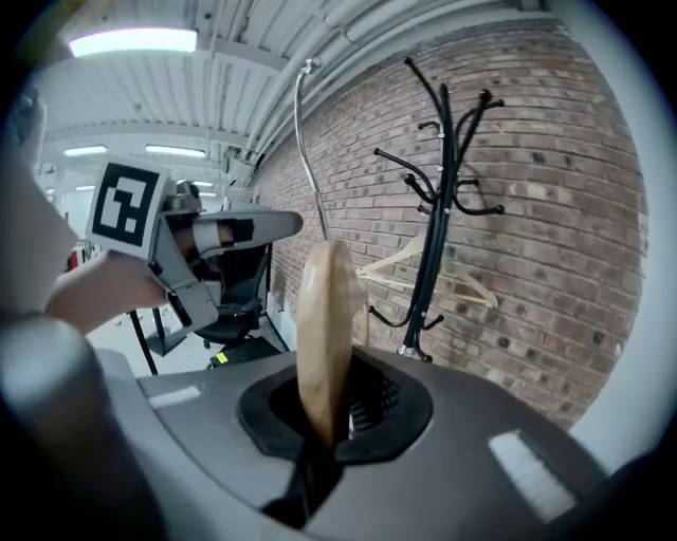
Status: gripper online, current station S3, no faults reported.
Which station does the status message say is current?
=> The current station is S3.
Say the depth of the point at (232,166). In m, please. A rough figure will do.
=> Roughly 2.83 metres from the viewpoint.
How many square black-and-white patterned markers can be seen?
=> There is one patterned marker.
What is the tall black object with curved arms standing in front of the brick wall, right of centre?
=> It is a coat stand.
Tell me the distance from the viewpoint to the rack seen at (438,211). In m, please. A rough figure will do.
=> 0.31 metres.
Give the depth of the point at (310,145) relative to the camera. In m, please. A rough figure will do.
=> It's about 1.18 metres away.
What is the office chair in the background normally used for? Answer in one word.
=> Sitting
